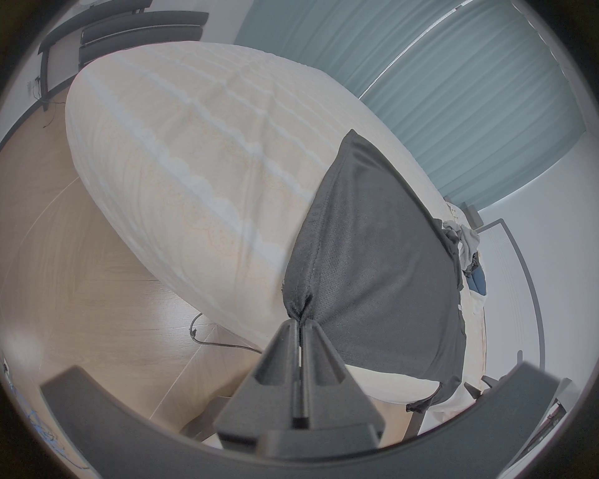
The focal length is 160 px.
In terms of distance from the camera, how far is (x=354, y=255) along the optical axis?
0.556ft

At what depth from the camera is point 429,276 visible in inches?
10.40

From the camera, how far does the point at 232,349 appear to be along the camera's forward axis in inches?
15.70

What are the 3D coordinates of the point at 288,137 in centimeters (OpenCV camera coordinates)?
(-1.4, -13.4, 19.2)

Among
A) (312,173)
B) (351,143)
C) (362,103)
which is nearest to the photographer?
(312,173)

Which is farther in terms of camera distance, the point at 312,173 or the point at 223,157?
the point at 312,173

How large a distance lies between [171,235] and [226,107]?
0.173 meters

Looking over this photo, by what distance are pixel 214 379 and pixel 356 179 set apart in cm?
60.1

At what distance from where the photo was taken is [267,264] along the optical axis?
119 mm

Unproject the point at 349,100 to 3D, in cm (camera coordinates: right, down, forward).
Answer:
(25.9, -70.2, 63.8)

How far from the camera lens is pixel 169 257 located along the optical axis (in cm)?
10.5

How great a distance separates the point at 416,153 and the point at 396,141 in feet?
2.232

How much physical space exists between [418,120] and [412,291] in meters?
1.648

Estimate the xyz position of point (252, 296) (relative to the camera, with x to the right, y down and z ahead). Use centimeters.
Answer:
(-3.3, 4.1, 11.1)

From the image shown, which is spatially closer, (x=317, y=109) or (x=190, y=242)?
(x=190, y=242)

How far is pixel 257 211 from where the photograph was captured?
0.424 feet

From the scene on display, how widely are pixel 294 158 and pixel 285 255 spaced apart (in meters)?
0.121

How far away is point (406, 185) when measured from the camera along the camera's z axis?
1.138 ft

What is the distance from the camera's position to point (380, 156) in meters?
0.325

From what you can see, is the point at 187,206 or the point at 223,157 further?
the point at 223,157

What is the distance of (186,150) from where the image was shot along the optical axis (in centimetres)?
11.4

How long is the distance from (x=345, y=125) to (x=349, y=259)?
359 mm

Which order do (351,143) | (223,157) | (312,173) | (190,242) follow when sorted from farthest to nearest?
(351,143) → (312,173) → (223,157) → (190,242)
